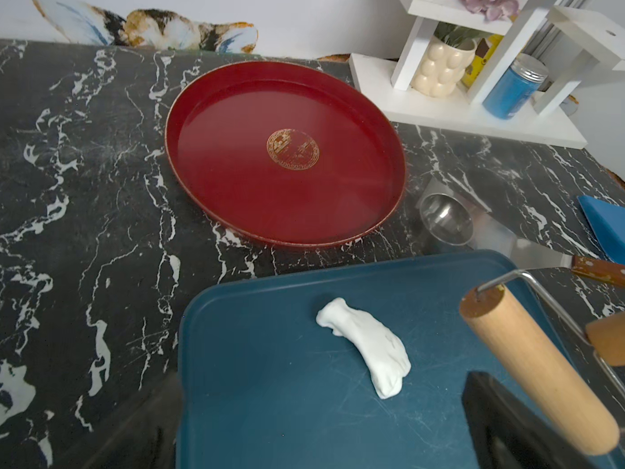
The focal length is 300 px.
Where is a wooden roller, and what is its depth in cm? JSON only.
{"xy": [493, 313], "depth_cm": 14.6}
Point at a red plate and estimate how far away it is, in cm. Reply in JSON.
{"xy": [284, 150], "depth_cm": 39.7}
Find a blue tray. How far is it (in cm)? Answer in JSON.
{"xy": [287, 421], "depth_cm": 24.0}
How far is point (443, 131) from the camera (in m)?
0.516
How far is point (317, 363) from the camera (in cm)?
26.8
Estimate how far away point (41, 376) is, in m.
0.219
